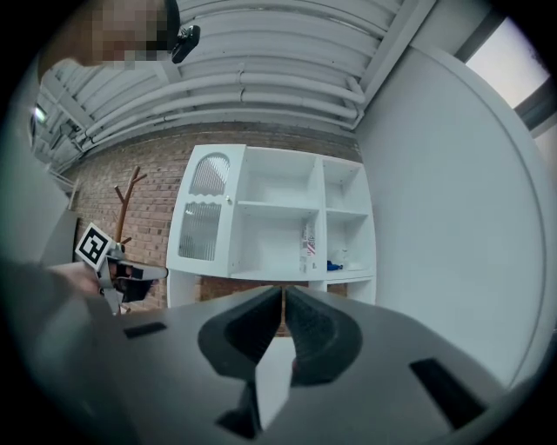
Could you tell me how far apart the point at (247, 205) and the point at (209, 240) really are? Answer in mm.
228 millimeters
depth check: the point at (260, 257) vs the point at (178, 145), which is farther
the point at (178, 145)
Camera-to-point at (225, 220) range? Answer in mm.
523 millimeters
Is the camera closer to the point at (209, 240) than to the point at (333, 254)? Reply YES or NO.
YES
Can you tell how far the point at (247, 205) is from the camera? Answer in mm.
586 millimeters
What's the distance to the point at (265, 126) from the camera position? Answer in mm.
1101 millimeters
